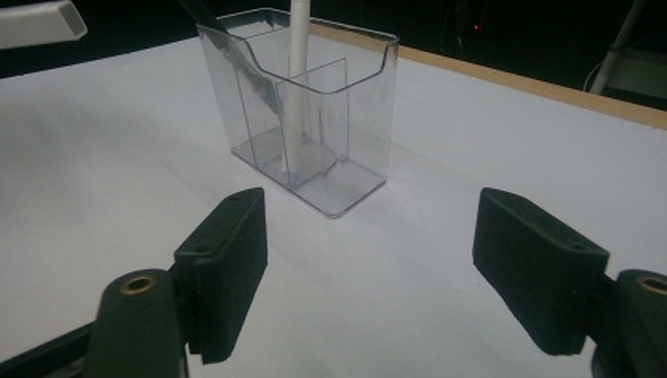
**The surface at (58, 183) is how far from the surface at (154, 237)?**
11.4 cm.

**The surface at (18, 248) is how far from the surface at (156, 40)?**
48.9 cm.

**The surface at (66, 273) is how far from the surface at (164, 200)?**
7.0 cm.

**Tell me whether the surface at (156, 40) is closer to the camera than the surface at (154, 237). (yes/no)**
No.

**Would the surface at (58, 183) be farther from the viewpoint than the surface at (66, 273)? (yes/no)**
Yes.

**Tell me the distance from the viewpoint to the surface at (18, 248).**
20.9 cm.

